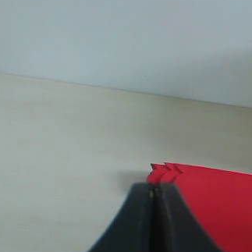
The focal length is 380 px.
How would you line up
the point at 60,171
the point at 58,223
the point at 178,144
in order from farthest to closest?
1. the point at 178,144
2. the point at 60,171
3. the point at 58,223

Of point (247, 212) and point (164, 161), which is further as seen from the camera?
point (164, 161)

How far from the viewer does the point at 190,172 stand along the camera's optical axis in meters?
0.477

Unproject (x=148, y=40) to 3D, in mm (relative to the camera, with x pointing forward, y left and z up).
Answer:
(658, -39, 149)

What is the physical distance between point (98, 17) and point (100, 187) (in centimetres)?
32.1

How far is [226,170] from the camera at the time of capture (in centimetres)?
50.1

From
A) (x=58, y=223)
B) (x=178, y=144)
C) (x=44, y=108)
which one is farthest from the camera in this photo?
(x=44, y=108)

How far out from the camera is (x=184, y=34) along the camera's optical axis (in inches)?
25.37

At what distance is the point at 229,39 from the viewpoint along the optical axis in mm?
638

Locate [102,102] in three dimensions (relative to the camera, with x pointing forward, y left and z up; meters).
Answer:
(0.658, 0.040, 0.040)

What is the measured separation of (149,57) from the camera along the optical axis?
0.673m

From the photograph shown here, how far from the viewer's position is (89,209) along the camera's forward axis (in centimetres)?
43.0

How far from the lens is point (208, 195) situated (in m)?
0.442

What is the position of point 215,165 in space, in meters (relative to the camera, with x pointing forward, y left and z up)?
(0.519, -0.122, -0.053)

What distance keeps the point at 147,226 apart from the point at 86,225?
0.331 metres

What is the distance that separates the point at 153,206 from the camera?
0.100m

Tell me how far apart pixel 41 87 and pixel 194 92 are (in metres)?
0.274

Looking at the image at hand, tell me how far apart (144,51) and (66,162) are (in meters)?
0.268

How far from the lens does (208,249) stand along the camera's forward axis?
8.0 cm

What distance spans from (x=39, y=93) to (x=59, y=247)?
342 mm

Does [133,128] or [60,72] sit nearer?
[133,128]

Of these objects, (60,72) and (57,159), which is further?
(60,72)

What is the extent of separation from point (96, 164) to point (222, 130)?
0.226 metres
